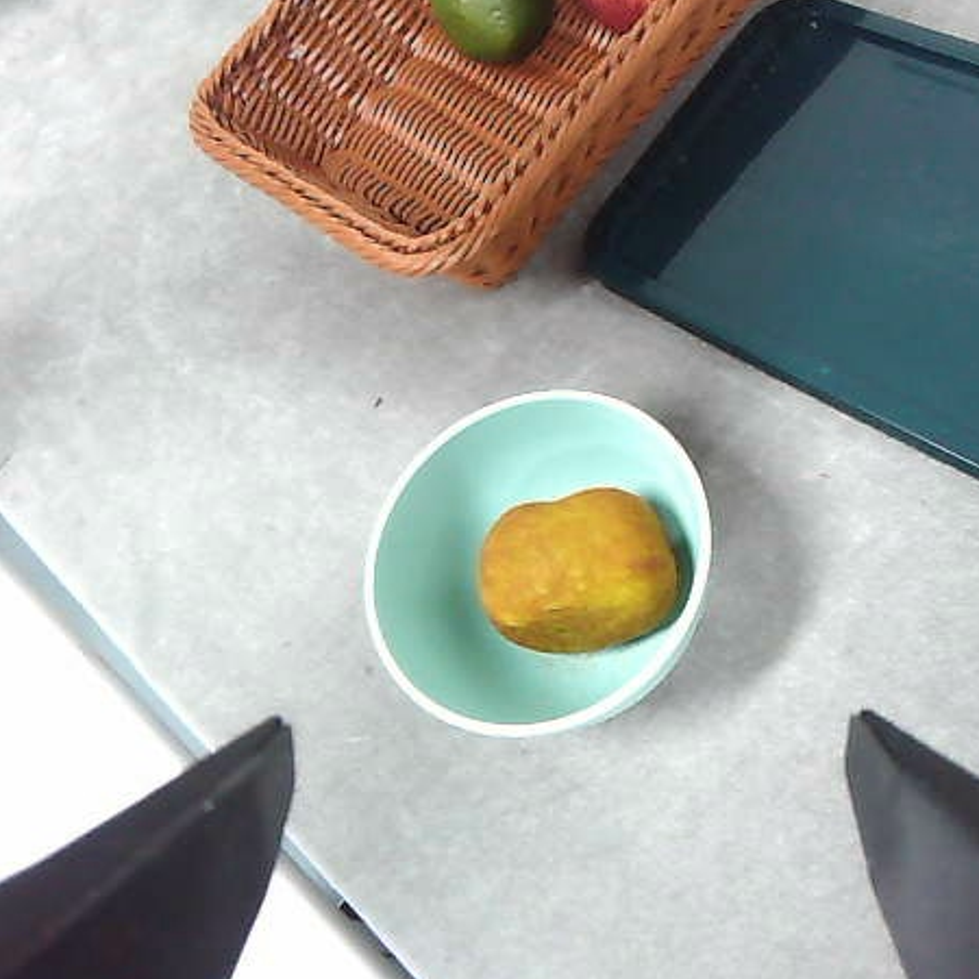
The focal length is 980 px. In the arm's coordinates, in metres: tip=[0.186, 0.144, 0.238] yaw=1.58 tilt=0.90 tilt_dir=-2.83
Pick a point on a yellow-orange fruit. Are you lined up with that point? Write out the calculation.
Yellow-orange fruit: at (575, 571)
Where the gripper would land if it went straight down: (806, 911)
Offset right in the image ≈ -0.057 m
Offset up in the image ≈ 0.100 m
Image right, in the arm's axes = (cos(yaw), sin(yaw)) = (cos(1.58), sin(1.58)) = (-0.009, 1.000)
Image up, in the arm's axes = (-sin(yaw), cos(yaw)) = (-1.000, -0.009)
Move = offset right × image right + offset up × image up = -0.057 × (-0.009, 1.000) + 0.100 × (-1.000, -0.009) = (-0.099, -0.058) m
New position = tip + move = (0.186, 0.144) + (-0.099, -0.058) = (0.087, 0.086) m
Length of the move = √((-0.099)² + (-0.058)²) = 0.115 m
Lined up (within 0.02 m)? 0.115 ≥ 0.02, so no
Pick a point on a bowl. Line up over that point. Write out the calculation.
Bowl: at (427, 647)
Where the gripper would land if it went straight down: (806, 911)
Offset right in the image ≈ -0.110 m
Offset up in the image ≈ 0.079 m
Image right, in the arm's axes = (cos(yaw), sin(yaw)) = (cos(1.58), sin(1.58)) = (-0.009, 1.000)
Image up, in the arm's axes = (-sin(yaw), cos(yaw)) = (-1.000, -0.009)
Move = offset right × image right + offset up × image up = -0.110 × (-0.009, 1.000) + 0.079 × (-1.000, -0.009) = (-0.078, -0.111) m
New position = tip + move = (0.186, 0.144) + (-0.078, -0.111) = (0.108, 0.033) m
Length of the move = √((-0.078)² + (-0.111)²) = 0.136 m
Lined up before the move (within 0.02 m)? 0.136 ≥ 0.02, so no
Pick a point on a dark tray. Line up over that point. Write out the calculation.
Dark tray: at (945, 277)
Where the gripper would land if it went straight down: (806, 911)
Offset right in the image ≈ 0.074 m
Offset up in the image ≈ 0.218 m
Image right, in the arm's axes = (cos(yaw), sin(yaw)) = (cos(1.58), sin(1.58)) = (-0.009, 1.000)
Image up, in the arm's axes = (-sin(yaw), cos(yaw)) = (-1.000, -0.009)
Move = offset right × image right + offset up × image up = 0.074 × (-0.009, 1.000) + 0.218 × (-1.000, -0.009) = (-0.219, 0.072) m
New position = tip + move = (0.186, 0.144) + (-0.219, 0.072) = (-0.033, 0.216) m
Length of the move = √((-0.219)² + 0.072²) = 0.231 m
Lined up before the move (within 0.02 m)? 0.231 ≥ 0.02, so no
